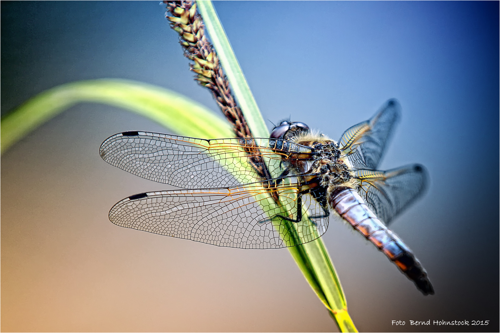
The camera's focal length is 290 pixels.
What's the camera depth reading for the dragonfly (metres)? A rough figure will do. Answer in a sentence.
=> From the viewpoint of this photo, the dragonfly is 0.05 m away.
